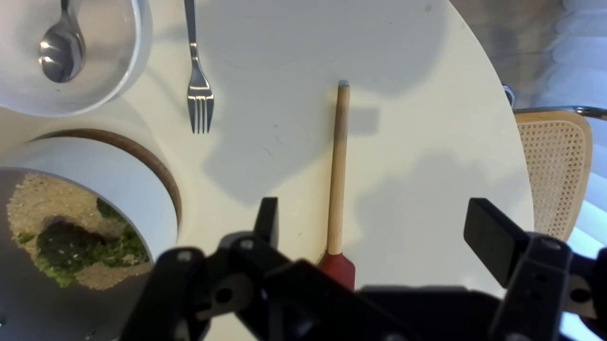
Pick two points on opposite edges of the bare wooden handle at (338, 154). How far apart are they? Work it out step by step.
True size: about 21.8 cm
Edge pixels: (334, 254), (342, 84)
Size in pixels = sqrt((342 - 334)^2 + (254 - 84)^2) = 170 px
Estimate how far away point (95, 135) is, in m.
0.373
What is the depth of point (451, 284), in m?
0.508
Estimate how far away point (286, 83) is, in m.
0.381
